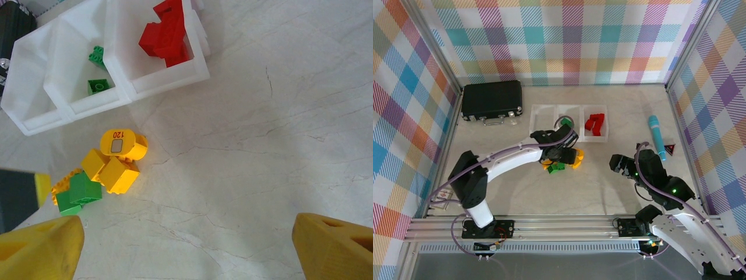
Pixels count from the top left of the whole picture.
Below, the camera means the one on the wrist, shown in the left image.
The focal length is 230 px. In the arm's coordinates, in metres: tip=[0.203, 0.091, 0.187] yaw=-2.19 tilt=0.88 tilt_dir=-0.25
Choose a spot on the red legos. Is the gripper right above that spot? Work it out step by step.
Red legos: pixel (165, 35)
Spot straight below the gripper: (253, 223)
Gap right in the picture: about -0.083 m
Gap up in the picture: about 0.244 m
Picture right, in the arm's axes = (cos(yaw), sin(yaw)) = (cos(-2.19), sin(-2.19)) = (-0.580, -0.814)
Picture up, in the arm's axes = (-sin(yaw), cos(yaw)) = (0.814, -0.580)
Move = gap right * picture right + gap up * picture up = -0.083 * (-0.580, -0.814) + 0.244 * (0.814, -0.580) = (0.247, -0.074) m
New position = tip + move = (0.203, 0.091) + (0.247, -0.074) = (0.450, 0.017) m
Distance to move = sqrt(0.247^2 + (-0.074)^2) = 0.258 m
Lined up (within 0.02 m)? 0.258 >= 0.02, so no
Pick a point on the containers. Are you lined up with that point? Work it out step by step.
Containers: pixel (169, 82)
Spot straight below the gripper: (253, 223)
Gap right in the picture: about -0.083 m
Gap up in the picture: about 0.177 m
Picture right, in the arm's axes = (cos(yaw), sin(yaw)) = (cos(-2.19), sin(-2.19)) = (-0.580, -0.814)
Picture up, in the arm's axes = (-sin(yaw), cos(yaw)) = (0.814, -0.580)
Move = gap right * picture right + gap up * picture up = -0.083 * (-0.580, -0.814) + 0.177 * (0.814, -0.580) = (0.192, -0.035) m
New position = tip + move = (0.203, 0.091) + (0.192, -0.035) = (0.395, 0.056) m
Distance to move = sqrt(0.192^2 + (-0.035)^2) = 0.195 m
Lined up (within 0.02 m)? 0.195 >= 0.02, so no
